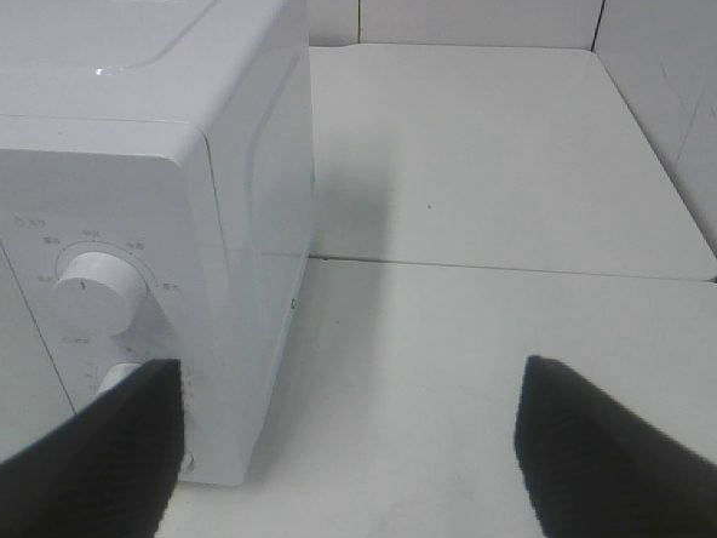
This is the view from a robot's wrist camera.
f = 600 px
Q: depth of the dials near [101, 291]
Answer in cm.
A: 26.4 centimeters
Q: Which lies at a shorter distance from the camera: the surface at [303, 387] or the surface at [240, 169]?
A: the surface at [240, 169]
Q: Roughly how much farther back than the surface at [588, 478] is the surface at [431, 447]? Answer in cm.
A: 33.4 centimeters
Q: 60 centimeters — is the surface at [4, 114] closer than that to the camera? (yes/no)
A: yes
Q: which one closer to camera, the surface at [55, 298] or the surface at [92, 365]?
A: the surface at [55, 298]
